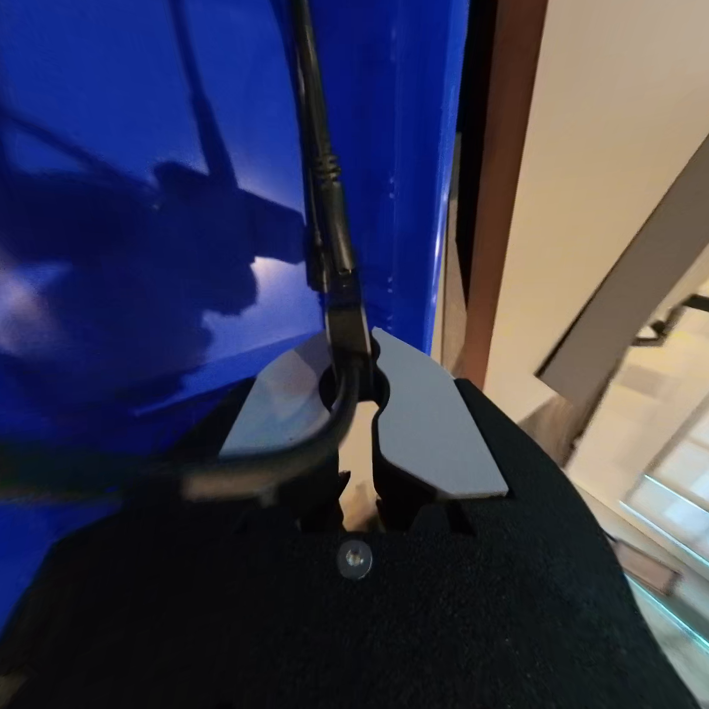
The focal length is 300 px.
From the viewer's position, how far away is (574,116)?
0.200m

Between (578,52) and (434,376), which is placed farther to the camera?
(578,52)

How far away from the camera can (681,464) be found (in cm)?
329.2

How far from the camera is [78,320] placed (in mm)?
160

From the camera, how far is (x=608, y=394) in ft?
11.635

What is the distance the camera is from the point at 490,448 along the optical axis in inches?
2.82

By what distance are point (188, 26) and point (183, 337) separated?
152 mm

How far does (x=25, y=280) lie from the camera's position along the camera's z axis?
0.142 metres

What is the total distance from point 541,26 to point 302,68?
0.485 ft

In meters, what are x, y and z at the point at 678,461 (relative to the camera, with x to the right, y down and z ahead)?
(3.597, 1.184, 3.306)

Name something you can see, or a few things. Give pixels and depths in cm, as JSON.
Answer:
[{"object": "blue plastic bin", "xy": [160, 160], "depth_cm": 14.9}, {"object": "slim grey metal usb hub", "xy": [347, 325], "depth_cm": 9.0}]

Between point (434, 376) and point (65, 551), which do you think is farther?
point (65, 551)

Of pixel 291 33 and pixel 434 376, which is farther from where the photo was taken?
pixel 291 33

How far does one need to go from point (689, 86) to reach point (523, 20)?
0.734 ft

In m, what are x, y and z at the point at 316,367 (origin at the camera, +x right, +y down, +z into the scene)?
(-0.013, 0.004, 0.099)

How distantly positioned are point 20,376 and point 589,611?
0.791 ft

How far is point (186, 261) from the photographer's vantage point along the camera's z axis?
17.3 cm

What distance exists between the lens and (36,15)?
11.2cm
